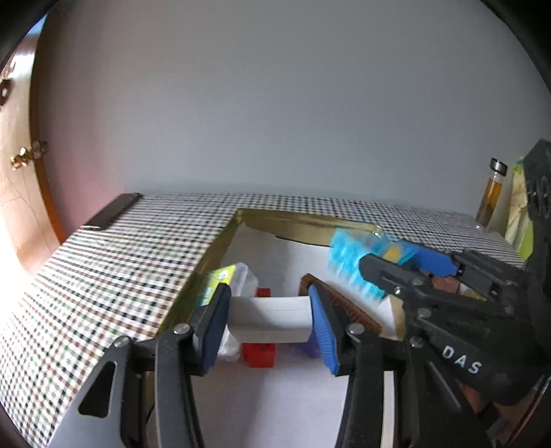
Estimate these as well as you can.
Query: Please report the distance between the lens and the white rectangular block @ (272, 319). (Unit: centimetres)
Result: approximately 10.1 cm
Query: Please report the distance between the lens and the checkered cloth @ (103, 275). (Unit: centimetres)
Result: approximately 21.3 cm
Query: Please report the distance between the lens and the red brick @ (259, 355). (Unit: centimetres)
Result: approximately 13.0 cm
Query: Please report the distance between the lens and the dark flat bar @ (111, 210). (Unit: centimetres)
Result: approximately 35.7 cm
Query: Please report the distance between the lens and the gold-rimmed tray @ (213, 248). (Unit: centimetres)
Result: approximately 20.8 cm
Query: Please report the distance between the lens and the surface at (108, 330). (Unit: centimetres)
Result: approximately 15.1 cm
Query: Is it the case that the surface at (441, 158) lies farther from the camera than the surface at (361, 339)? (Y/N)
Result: Y
